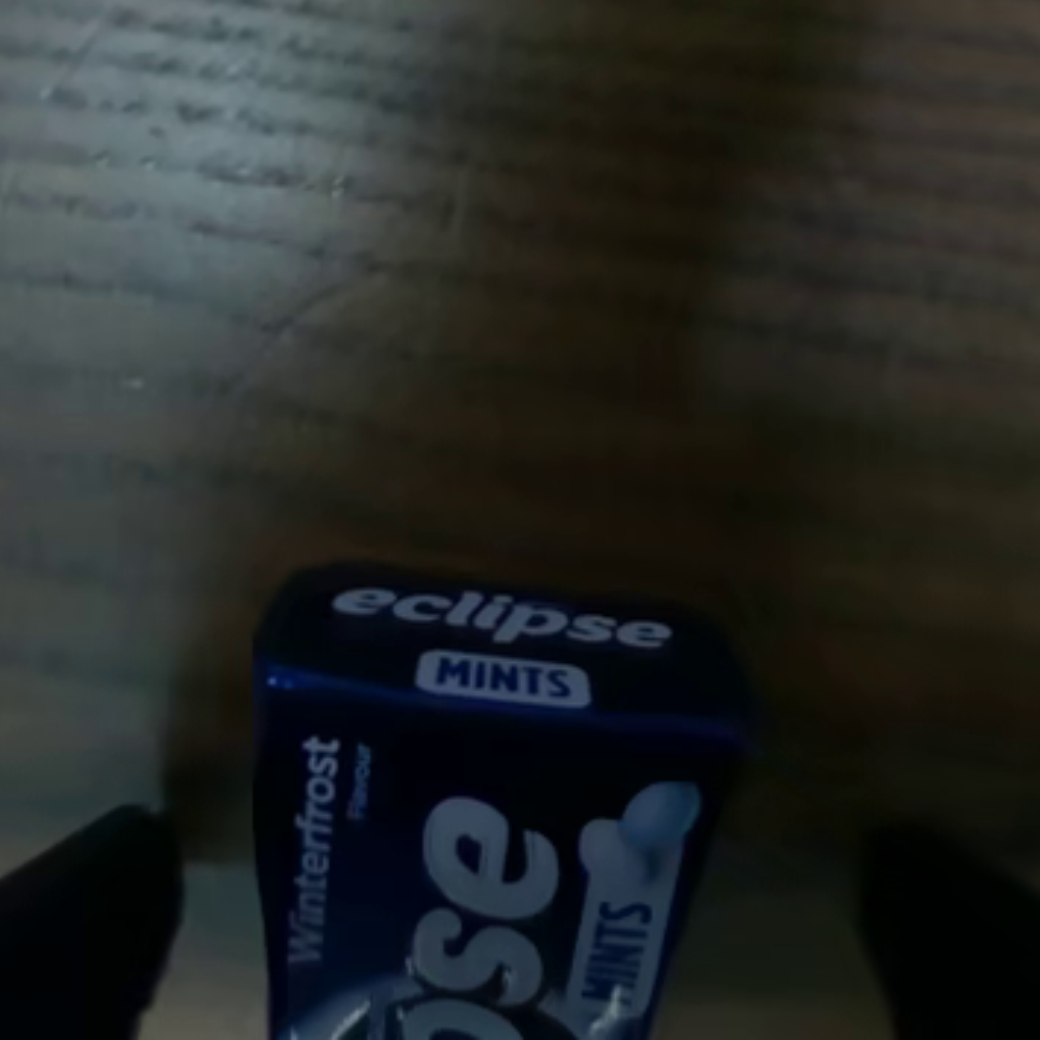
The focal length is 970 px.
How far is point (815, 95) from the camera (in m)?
0.078
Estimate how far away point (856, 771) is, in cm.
9.8
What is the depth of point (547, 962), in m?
0.079
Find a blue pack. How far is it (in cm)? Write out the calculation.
Pixel: (497, 727)
Edge pixels: (254, 802), (721, 802)
Size in pixels = 721 − 254 = 467 px
Actual size ≈ 3.6 cm
Distance from the camera = focal length × actual size / size in pixels = 970 × 3.6 / 467 = 7.5 cm
